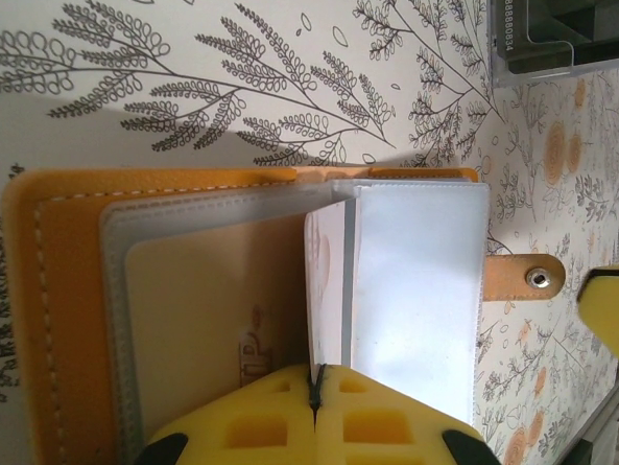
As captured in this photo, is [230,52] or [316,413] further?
[230,52]

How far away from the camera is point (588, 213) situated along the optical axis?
1.067ft

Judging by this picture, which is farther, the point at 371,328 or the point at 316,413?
the point at 371,328

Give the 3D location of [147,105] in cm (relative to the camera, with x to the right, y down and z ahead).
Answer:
(-3.3, -2.6, 8.2)

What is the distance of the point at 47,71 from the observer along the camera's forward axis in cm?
7.0

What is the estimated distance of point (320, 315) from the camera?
3.80 inches

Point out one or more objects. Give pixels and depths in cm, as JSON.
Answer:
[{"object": "holder", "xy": [64, 301], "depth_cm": 6.7}]

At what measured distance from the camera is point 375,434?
70mm

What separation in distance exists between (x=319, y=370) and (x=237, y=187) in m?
0.044

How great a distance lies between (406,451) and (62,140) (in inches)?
3.05

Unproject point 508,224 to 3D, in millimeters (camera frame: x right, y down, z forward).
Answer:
(107, -4, 218)

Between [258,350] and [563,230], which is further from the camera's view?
[563,230]

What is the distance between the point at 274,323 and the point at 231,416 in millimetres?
32

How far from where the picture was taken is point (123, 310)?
73 mm

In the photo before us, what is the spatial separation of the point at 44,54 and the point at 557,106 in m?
0.269

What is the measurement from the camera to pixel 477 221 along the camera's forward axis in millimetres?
137

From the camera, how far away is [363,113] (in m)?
0.128

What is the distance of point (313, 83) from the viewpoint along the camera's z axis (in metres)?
0.112
